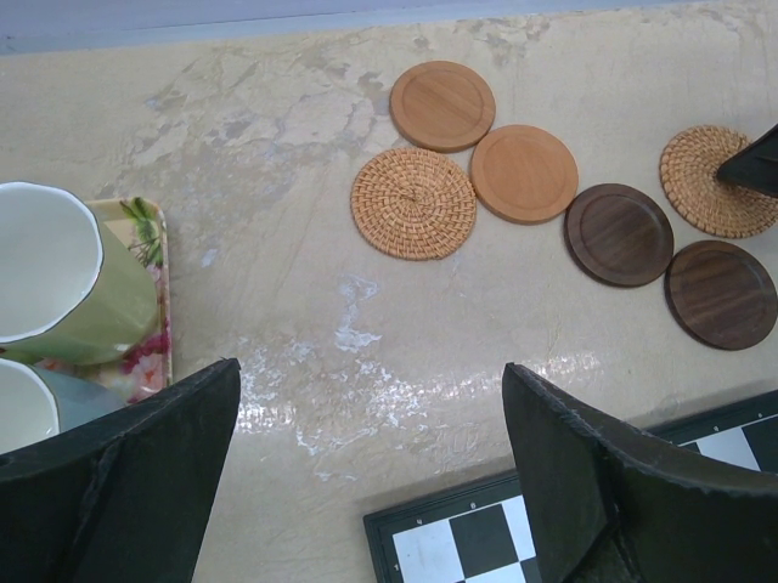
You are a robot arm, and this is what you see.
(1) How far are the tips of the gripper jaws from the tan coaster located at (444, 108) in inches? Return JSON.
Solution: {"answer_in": 12.4}
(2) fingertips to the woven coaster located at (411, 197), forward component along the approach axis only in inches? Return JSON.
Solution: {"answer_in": 8.9}
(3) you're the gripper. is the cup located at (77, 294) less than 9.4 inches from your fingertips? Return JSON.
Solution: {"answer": true}
